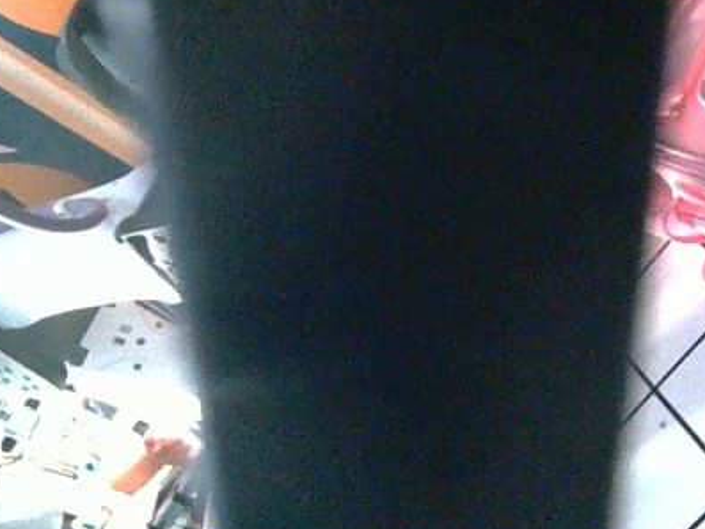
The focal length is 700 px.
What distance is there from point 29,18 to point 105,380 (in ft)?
1.38

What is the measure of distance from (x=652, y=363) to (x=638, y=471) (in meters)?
0.08

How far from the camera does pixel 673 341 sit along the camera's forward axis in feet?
1.57

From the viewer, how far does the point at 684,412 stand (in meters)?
0.44

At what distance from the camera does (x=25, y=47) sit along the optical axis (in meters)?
0.70

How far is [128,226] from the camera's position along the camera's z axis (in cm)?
32.8

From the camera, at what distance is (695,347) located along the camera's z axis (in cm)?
46.3

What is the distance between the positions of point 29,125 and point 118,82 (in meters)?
0.55

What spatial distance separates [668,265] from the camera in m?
0.53

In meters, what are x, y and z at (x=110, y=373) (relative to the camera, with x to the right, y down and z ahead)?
(-0.151, 0.069, 0.448)

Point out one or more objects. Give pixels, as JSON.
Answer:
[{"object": "dark book", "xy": [400, 194]}]

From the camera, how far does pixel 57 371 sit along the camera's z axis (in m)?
0.44

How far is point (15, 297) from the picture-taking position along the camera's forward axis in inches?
15.79

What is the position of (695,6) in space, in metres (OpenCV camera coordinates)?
(0.231, -0.174, 0.458)
